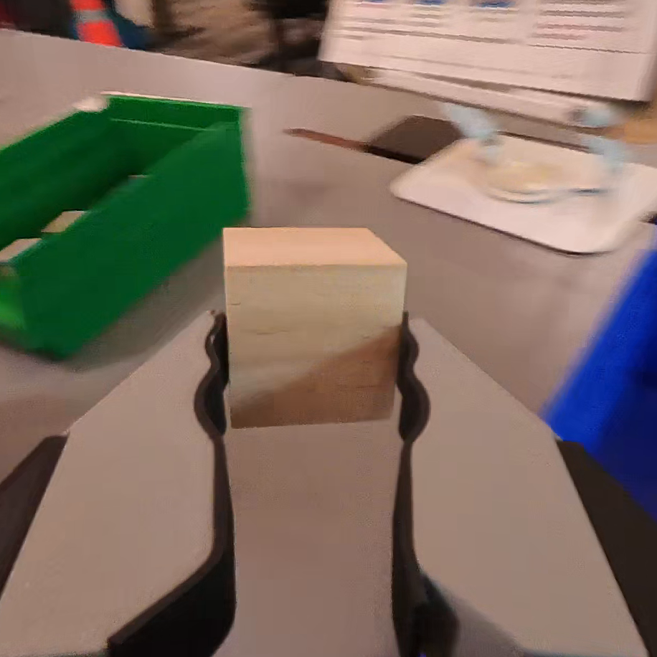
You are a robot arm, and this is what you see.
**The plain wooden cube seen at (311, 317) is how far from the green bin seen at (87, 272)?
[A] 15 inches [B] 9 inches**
[A]

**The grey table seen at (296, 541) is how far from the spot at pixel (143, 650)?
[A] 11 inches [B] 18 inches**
[A]

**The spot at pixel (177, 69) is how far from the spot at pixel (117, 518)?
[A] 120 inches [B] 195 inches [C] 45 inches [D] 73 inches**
[C]

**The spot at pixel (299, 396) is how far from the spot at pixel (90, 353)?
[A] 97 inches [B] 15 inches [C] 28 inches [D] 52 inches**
[B]

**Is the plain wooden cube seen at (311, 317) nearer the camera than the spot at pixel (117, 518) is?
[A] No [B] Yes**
[A]

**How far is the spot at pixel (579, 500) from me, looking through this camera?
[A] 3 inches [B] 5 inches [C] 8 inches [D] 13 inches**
[A]

